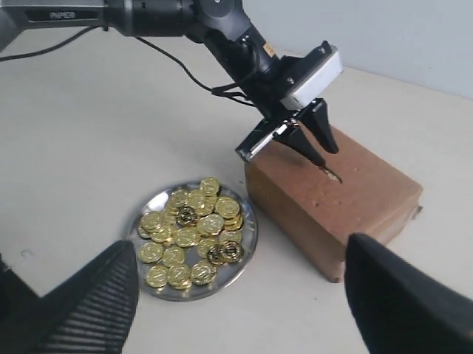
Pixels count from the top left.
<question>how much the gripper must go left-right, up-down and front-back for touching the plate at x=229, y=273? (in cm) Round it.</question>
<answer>1 to the left; 25 down; 33 forward</answer>
